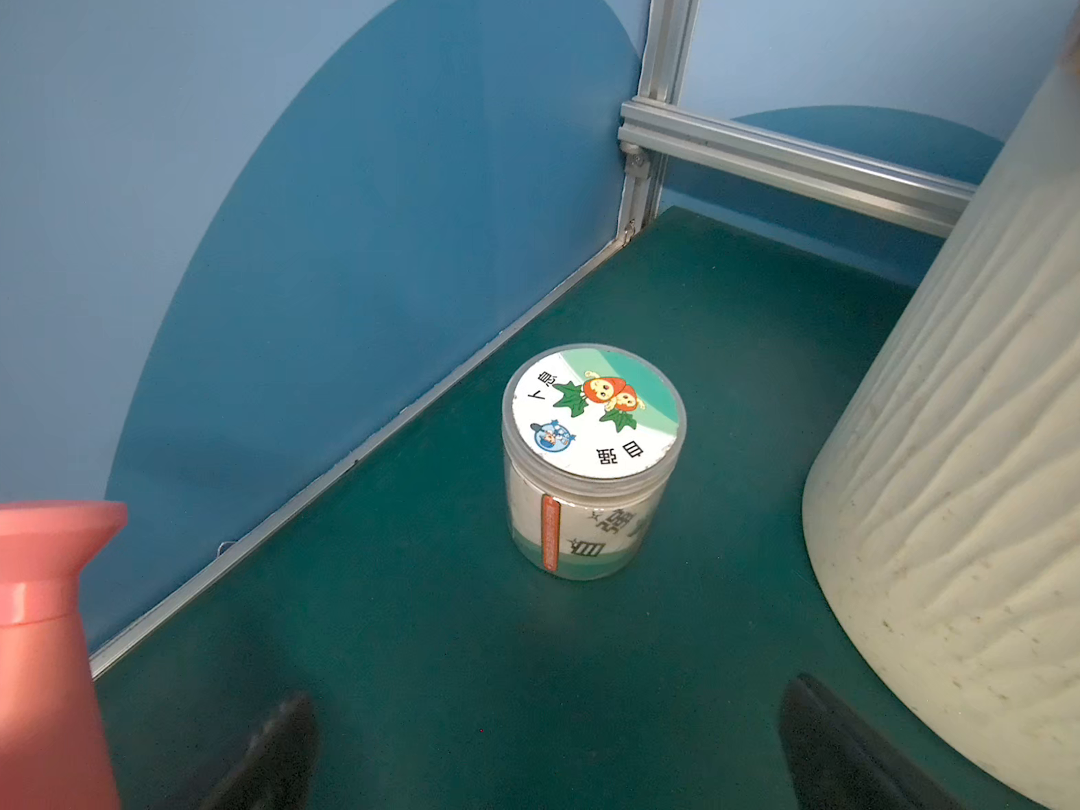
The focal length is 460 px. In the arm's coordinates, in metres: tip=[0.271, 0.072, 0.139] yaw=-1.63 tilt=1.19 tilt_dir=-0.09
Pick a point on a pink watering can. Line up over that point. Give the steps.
Pink watering can: at (26, 664)
Going straight down, the gripper lands at: (521, 778)
Gap right in the picture ≈ -0.141 m
Gap up in the picture ≈ 0.014 m
Picture right, in the arm's axes = (cos(yaw), sin(yaw)) = (cos(-1.63), sin(-1.63)) = (-0.059, -0.998)
Picture up, in the arm's axes = (-sin(yaw), cos(yaw)) = (0.998, -0.059)
Move = gap right × picture right + gap up × picture up = -0.141 × (-0.059, -0.998) + 0.014 × (0.998, -0.059) = (0.022, 0.140) m
Target = tip + move = (0.271, 0.072) + (0.022, 0.140) = (0.293, 0.212) m
Distance to move = √(0.022² + 0.140²) = 0.142 m
Lined up to begin with (within 0.02 m)? 0.142 ≥ 0.02, so no
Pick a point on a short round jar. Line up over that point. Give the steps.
Short round jar: at (594, 457)
Going straight down, the gripper lands at: (521, 778)
Gap right in the picture ≈ 0.025 m
Gap up in the picture ≈ 0.091 m
Picture right, in the arm's axes = (cos(yaw), sin(yaw)) = (cos(-1.63), sin(-1.63)) = (-0.059, -0.998)
Picture up, in the arm's axes = (-sin(yaw), cos(yaw)) = (0.998, -0.059)
Move = gap right × picture right + gap up × picture up = 0.025 × (-0.059, -0.998) + 0.091 × (0.998, -0.059) = (0.089, -0.030) m
Target = tip + move = (0.271, 0.072) + (0.089, -0.030) = (0.360, 0.042) m
Distance to move = √(0.089² + (-0.030)²) = 0.094 m
Lined up to begin with (within 0.02 m)? 0.094 ≥ 0.02, so no
